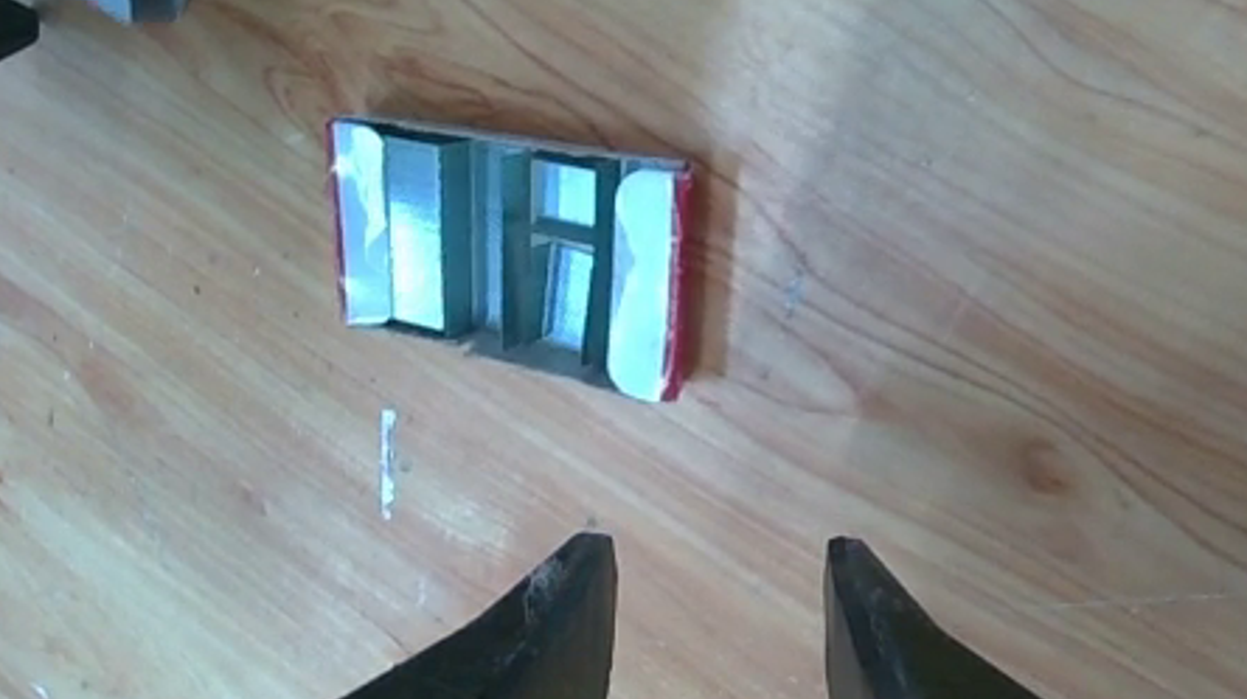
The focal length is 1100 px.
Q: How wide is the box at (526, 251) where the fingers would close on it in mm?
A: 39
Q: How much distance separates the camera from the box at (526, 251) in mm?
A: 187
